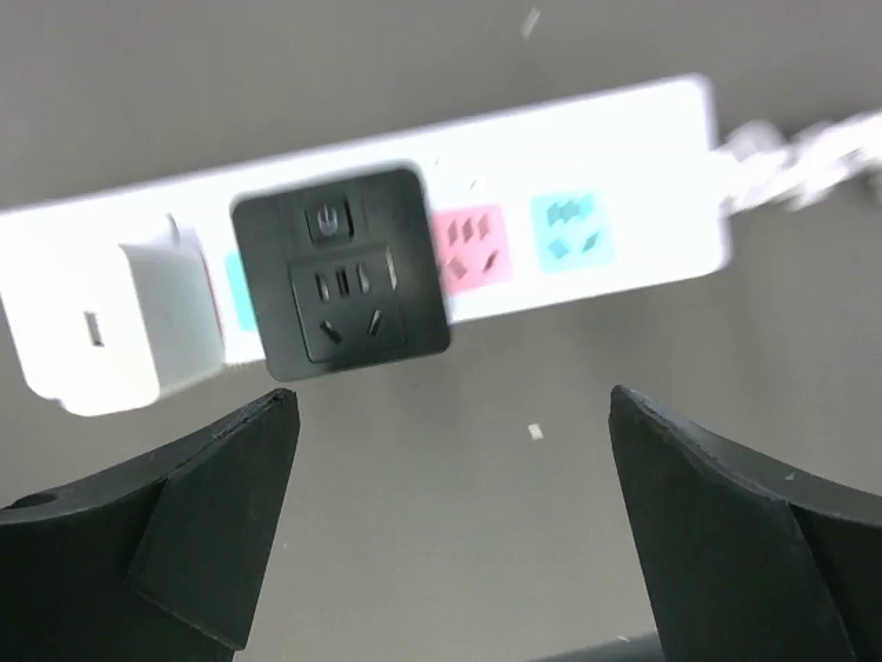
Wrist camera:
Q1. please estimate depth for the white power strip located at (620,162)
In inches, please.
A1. ~8.4 in

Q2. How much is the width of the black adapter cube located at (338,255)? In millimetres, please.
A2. ~57 mm

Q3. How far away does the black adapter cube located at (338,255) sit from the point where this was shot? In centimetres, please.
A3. ~16.2 cm

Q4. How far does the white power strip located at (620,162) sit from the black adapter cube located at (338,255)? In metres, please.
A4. ~0.123 m

